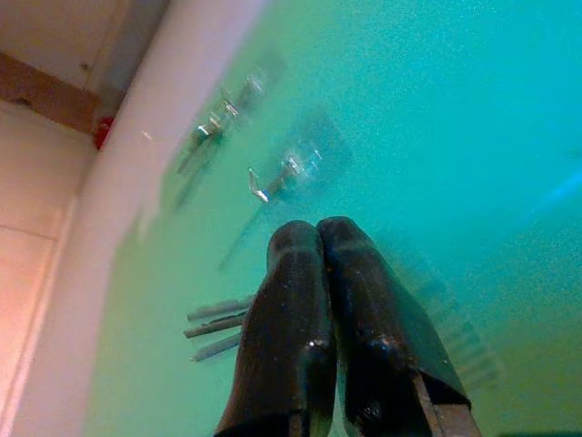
Query: From where this photo was taken, how far away is the bare hook located at (270, 181)?
(A) 38.3 cm
(B) 19.2 cm
(C) 76.2 cm
(D) 151.8 cm
Result: (B) 19.2 cm
Query: Which has the larger distance to the camera, the spot at (164, 160) or the spot at (336, 219)?
(A) the spot at (336, 219)
(B) the spot at (164, 160)
Result: (B) the spot at (164, 160)
Query: Depth check: is the spot at (553, 134) in front of the spot at (375, 140) from the camera's point of view?
(A) No
(B) Yes
Result: (B) Yes
Query: Find the real distance, not the image one, between the spot at (553, 134) and the bare hook located at (270, 181).
(A) 25.3 cm
(B) 12.7 cm
Result: (B) 12.7 cm
